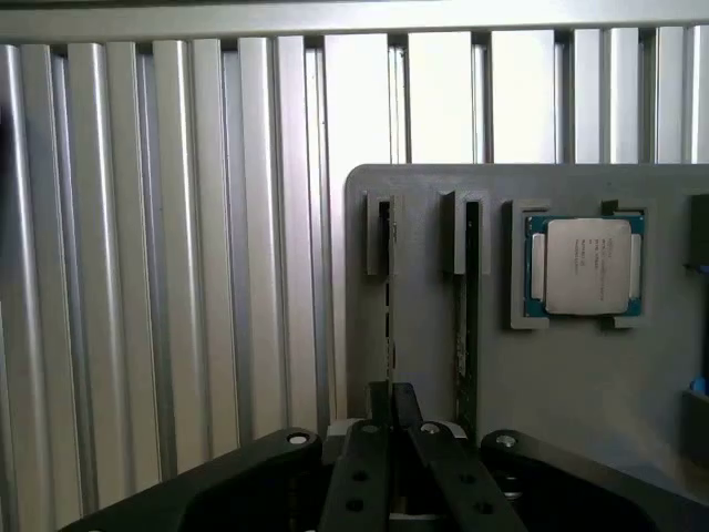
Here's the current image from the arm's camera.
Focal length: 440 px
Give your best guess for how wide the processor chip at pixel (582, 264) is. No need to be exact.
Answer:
approx. 5 centimetres
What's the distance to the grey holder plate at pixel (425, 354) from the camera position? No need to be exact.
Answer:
approx. 20 centimetres
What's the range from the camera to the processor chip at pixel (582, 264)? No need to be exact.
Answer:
approx. 19 centimetres
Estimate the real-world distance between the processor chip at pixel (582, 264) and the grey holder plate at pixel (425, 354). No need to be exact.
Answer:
approx. 8 centimetres
